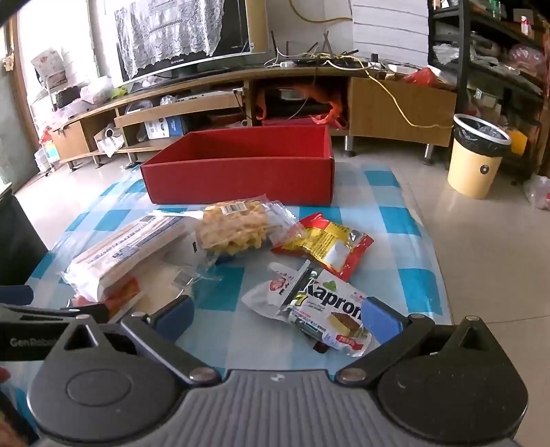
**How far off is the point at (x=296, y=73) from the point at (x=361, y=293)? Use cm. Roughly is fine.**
Approximately 89 cm.

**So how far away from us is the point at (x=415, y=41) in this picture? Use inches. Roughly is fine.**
Depth: 32 in.

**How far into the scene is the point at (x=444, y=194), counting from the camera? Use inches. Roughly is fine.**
32 in.

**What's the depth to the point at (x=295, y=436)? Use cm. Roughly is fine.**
Looks like 4 cm.

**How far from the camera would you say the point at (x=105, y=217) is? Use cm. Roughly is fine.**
Roughly 37 cm from the viewpoint.

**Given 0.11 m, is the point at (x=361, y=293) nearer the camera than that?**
no

